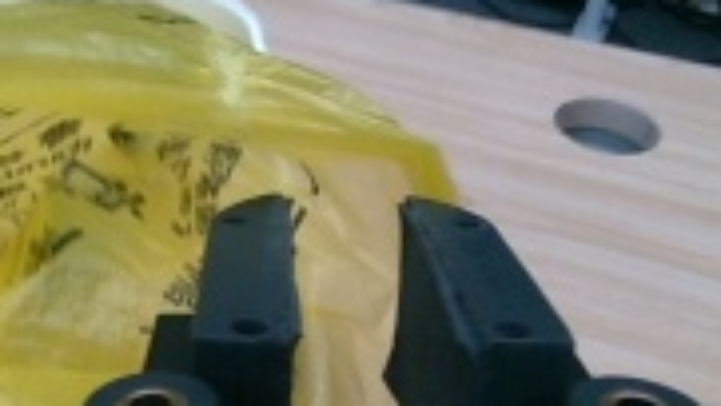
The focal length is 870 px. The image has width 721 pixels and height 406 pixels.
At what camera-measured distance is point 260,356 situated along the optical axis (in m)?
0.074

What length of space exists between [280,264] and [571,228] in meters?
0.294

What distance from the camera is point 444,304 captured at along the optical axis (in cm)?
8.5

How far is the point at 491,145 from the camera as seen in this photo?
0.414 m

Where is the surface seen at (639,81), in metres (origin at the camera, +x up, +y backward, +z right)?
(0.064, -0.471, 0.144)

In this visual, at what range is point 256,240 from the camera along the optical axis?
0.317 ft

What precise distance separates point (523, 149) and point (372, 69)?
0.096m

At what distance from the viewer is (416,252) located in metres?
0.097

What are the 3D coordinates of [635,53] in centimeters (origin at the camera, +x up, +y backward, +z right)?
(8.2, -49.5, 15.0)

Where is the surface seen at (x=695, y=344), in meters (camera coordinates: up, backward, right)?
(-0.051, -0.323, 0.119)

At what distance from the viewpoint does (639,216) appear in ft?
1.243

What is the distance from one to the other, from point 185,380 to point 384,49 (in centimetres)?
42.3

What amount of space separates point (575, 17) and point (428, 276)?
1.977m

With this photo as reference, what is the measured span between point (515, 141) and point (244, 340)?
35.5 cm

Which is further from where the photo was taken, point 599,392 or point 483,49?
point 483,49

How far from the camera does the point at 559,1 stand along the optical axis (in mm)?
2034

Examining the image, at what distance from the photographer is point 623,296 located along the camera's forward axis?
13.36 inches

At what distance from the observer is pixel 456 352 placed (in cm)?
8.0
